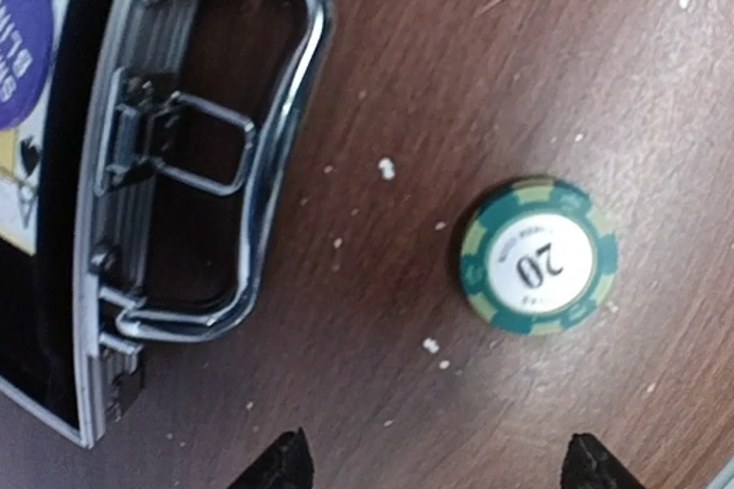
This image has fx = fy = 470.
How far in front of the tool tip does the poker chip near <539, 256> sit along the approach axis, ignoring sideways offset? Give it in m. about 0.036m
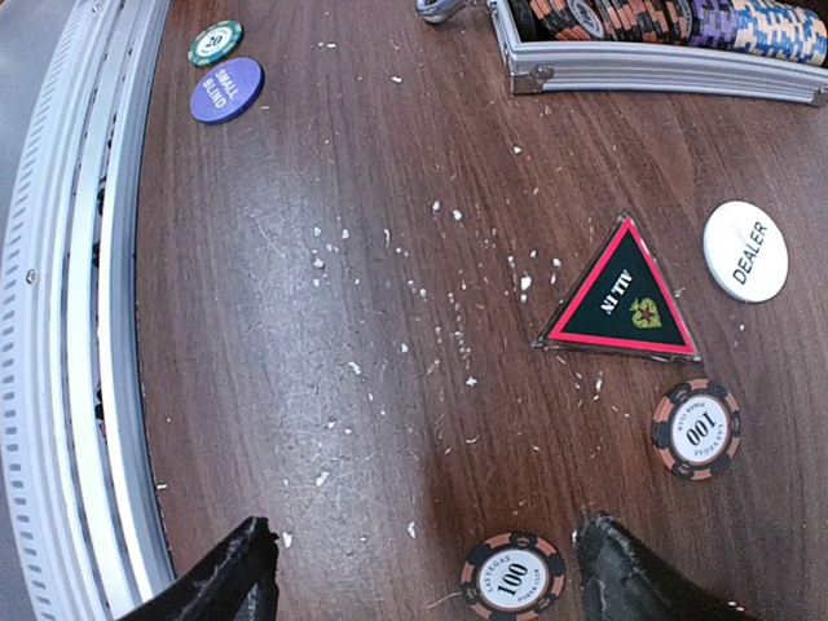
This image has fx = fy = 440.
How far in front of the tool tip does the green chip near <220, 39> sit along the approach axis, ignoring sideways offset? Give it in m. about 0.211m
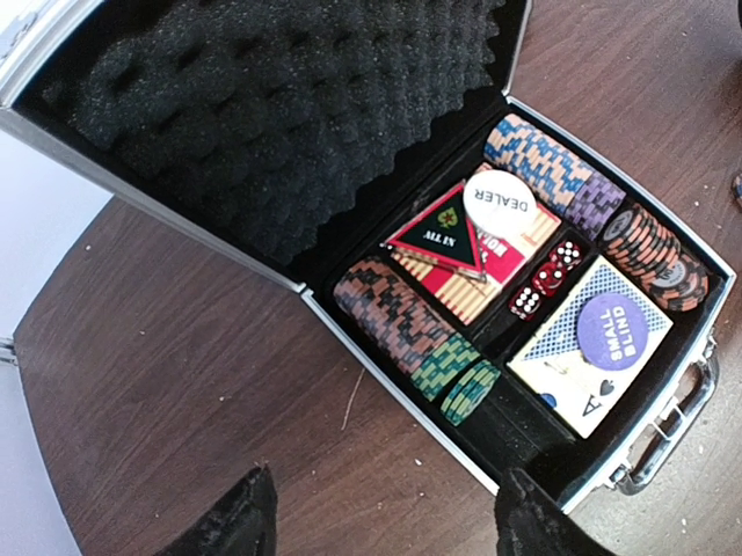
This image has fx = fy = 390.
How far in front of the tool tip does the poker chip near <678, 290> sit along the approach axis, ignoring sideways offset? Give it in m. about 0.112m
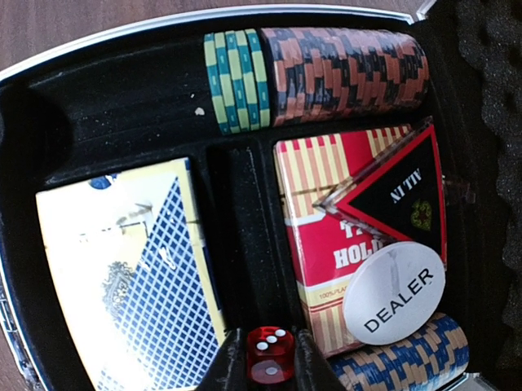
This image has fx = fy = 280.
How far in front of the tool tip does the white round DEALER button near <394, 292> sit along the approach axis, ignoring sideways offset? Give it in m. about 0.010m
